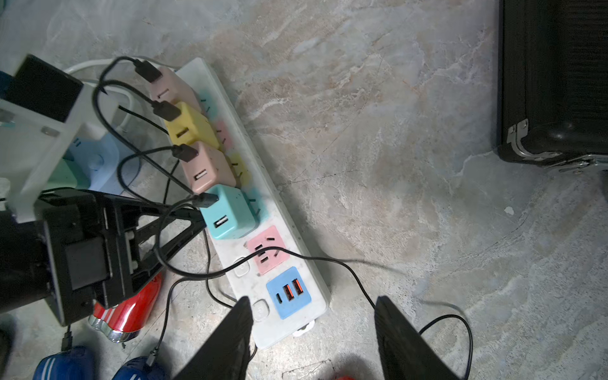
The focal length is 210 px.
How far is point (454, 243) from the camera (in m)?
0.22
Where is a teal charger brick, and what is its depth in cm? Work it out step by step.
Location: (229, 218)
Edge pixels: (205, 222), (246, 202)
Size in pixels = √((246 - 205)² + (222 - 202)²) = 46 px
Physical size ≈ 3.8 cm
Depth = focal length · physical size / size in pixels = 210 · 3.8 / 46 = 17.3 cm
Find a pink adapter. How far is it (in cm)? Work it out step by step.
Location: (207, 170)
Edge pixels: (196, 142), (214, 185)
Size in pixels = √((214 - 196)² + (185 - 142)²) = 47 px
Physical size ≈ 4.1 cm
Depth = focal length · physical size / size in pixels = 210 · 4.1 / 47 = 18.3 cm
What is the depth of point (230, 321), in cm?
7.9
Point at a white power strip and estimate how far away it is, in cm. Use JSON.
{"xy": [273, 327], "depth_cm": 19.8}
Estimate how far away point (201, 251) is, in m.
0.25
